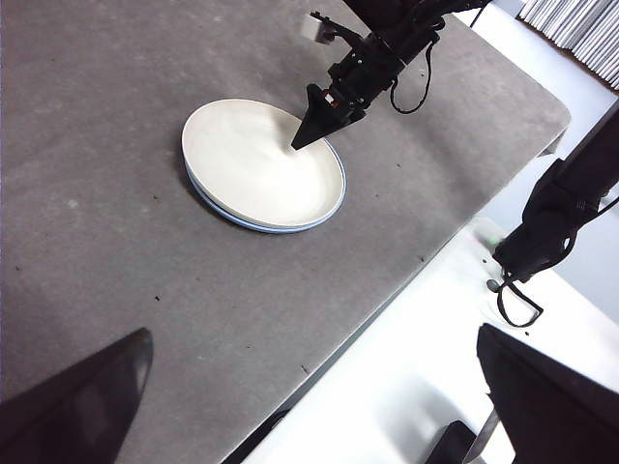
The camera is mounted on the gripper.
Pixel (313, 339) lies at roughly 45.6 cm from the camera.
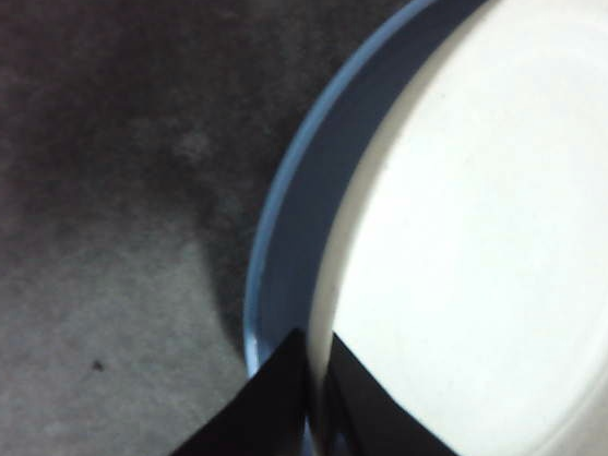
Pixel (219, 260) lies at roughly 15.6 cm from the camera.
